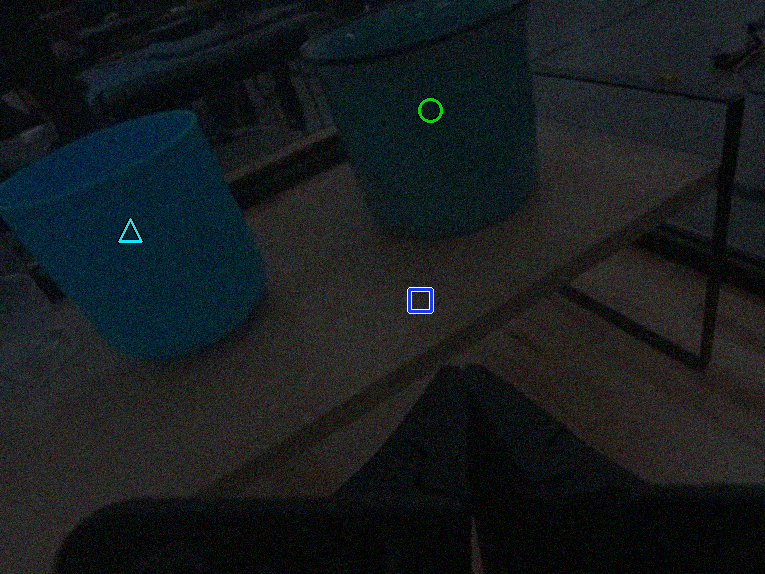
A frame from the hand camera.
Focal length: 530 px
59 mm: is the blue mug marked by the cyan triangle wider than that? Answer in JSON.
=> {"result": true}
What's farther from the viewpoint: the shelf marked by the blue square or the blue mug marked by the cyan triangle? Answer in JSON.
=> {"result": "shelf"}
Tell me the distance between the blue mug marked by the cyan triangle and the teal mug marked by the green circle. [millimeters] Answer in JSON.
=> {"result_mm": 130}
